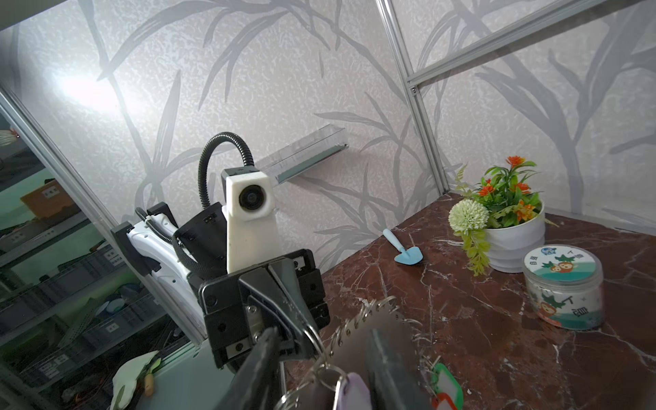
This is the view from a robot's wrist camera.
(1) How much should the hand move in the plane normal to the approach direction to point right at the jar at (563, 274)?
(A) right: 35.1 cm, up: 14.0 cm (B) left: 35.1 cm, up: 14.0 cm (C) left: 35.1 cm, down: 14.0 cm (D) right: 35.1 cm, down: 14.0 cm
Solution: D
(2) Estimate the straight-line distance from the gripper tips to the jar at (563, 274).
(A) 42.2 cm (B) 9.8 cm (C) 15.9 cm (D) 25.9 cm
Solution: A
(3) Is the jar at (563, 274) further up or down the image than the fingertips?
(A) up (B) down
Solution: A
